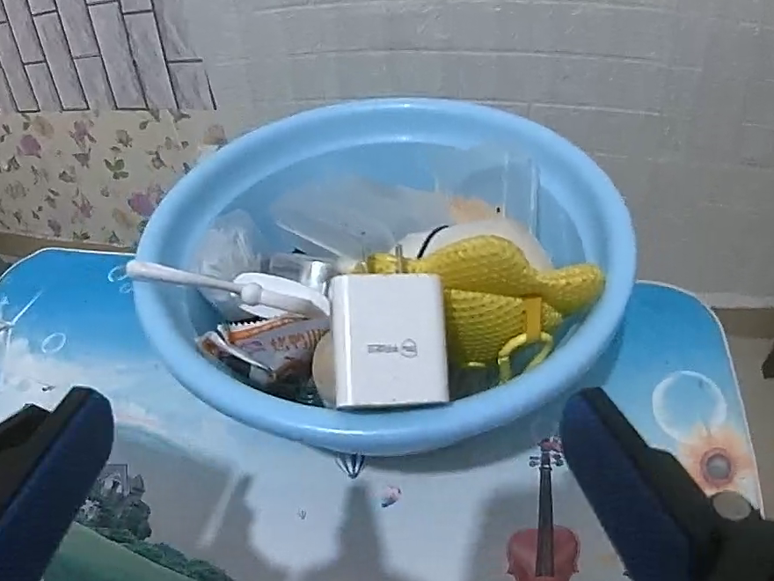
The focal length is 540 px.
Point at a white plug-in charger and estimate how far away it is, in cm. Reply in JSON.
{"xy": [389, 320], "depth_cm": 17.4}
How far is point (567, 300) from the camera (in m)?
0.195
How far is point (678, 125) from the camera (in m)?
0.652
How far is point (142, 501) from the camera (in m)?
0.255
